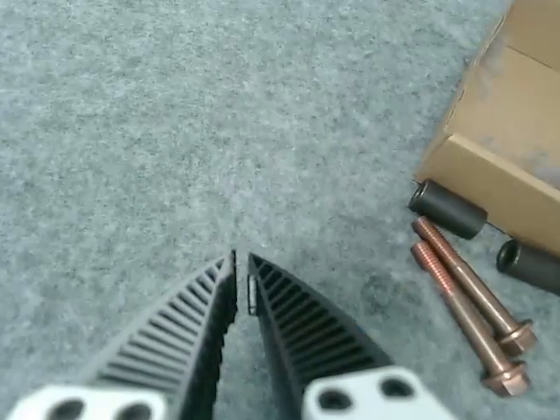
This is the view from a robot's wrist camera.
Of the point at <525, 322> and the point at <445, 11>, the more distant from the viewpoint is the point at <445, 11>.
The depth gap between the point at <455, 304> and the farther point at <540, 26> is 7.7 cm.
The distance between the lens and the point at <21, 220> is 17.5 cm.
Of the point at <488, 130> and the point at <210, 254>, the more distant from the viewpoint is the point at <488, 130>.
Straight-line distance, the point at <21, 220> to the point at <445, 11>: 27.9 cm.
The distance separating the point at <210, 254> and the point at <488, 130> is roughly 17.1 cm.
